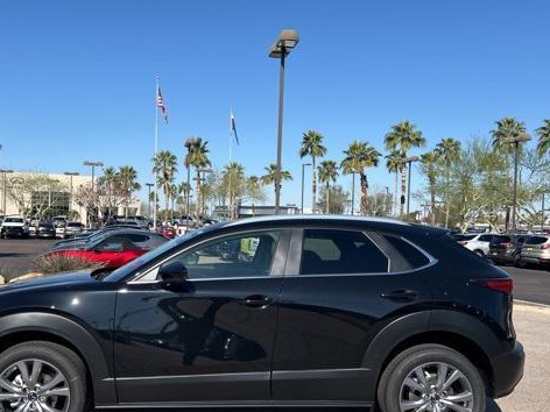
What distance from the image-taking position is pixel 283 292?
401cm

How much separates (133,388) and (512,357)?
2.76m

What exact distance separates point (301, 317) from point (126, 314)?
4.03 feet

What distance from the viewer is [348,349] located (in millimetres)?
4008

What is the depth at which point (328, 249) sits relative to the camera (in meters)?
4.26

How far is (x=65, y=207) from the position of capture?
76.8 m

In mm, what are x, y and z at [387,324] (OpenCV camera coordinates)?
(796, 842, 4043)

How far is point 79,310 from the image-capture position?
3.85m

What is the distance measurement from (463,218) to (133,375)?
4887cm

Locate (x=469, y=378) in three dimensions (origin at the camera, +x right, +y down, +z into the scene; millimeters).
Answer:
(1402, 1257, 4149)

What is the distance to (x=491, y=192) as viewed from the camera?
153 ft

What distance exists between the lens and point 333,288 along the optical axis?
4071 millimetres

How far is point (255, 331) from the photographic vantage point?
394 centimetres

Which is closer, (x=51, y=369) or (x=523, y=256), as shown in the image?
(x=51, y=369)

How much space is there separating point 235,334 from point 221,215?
33373mm

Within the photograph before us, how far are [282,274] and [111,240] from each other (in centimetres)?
1044

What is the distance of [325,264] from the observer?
13.8 feet

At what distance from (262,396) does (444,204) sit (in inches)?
1911

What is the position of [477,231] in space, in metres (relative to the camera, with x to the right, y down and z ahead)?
(18.69, 2.38, 53.79)

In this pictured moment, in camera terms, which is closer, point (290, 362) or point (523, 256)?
point (290, 362)

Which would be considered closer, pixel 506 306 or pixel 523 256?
pixel 506 306
